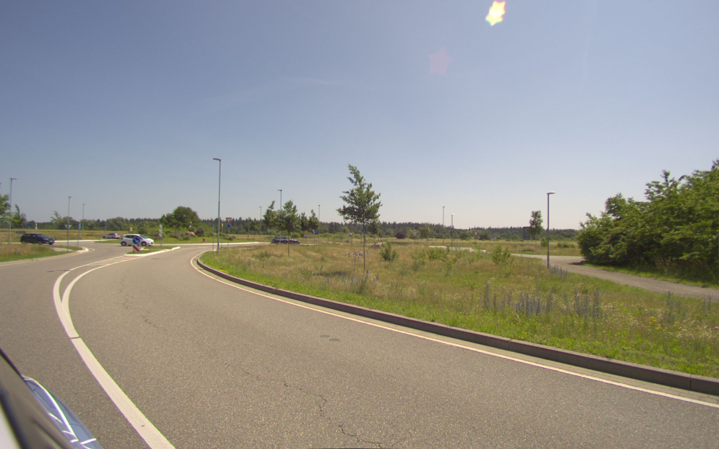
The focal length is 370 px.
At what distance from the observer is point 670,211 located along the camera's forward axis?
2447 cm

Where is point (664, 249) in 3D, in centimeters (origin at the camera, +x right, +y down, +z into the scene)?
(2152, 174, 2591)

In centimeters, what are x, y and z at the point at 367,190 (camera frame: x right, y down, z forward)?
(72, -166, 1941)

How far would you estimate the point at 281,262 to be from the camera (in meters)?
26.9

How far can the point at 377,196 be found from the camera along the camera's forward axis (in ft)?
64.4

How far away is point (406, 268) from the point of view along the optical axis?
74.1 ft

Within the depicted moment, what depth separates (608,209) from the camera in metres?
35.4

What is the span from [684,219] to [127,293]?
105ft

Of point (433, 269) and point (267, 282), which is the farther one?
point (433, 269)

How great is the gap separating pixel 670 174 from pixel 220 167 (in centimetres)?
3305

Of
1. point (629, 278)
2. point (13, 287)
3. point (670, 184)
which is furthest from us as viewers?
point (670, 184)

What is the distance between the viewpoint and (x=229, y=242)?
214 ft

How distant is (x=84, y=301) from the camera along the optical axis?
8.79 meters

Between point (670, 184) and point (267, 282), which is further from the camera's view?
point (670, 184)

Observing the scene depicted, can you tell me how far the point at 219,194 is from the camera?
32.1 m

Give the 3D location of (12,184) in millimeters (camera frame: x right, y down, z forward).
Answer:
(-41529, -4600, 45439)

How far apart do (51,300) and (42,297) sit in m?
0.76

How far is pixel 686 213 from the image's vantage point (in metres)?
23.8

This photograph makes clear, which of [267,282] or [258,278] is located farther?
[258,278]

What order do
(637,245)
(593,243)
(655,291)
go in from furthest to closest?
1. (593,243)
2. (637,245)
3. (655,291)

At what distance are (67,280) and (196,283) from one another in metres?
4.37

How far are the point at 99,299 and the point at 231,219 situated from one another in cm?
4086

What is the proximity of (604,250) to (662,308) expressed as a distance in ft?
76.2
